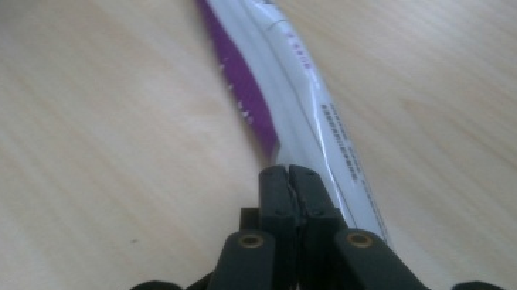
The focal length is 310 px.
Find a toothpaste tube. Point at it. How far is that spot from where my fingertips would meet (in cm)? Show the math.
Where the fingertips would meet: at (281, 187), depth ≈ 11.2 cm
Toothpaste tube: at (276, 88), depth ≈ 12.7 cm
Ahead = object depth − fingertip depth = 12.7 − 11.2 = 1.5 cm
Right of the fingertips ≈ -0.1 cm
Down from the fingertips ≈ -4.0 cm
Distance = √(ahead² + right² + down²) = √(1.5² + (-0.1)² + (-4.0)²) = 4.3 cm
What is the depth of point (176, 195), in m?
0.135
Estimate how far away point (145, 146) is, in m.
0.143
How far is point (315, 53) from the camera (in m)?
0.159
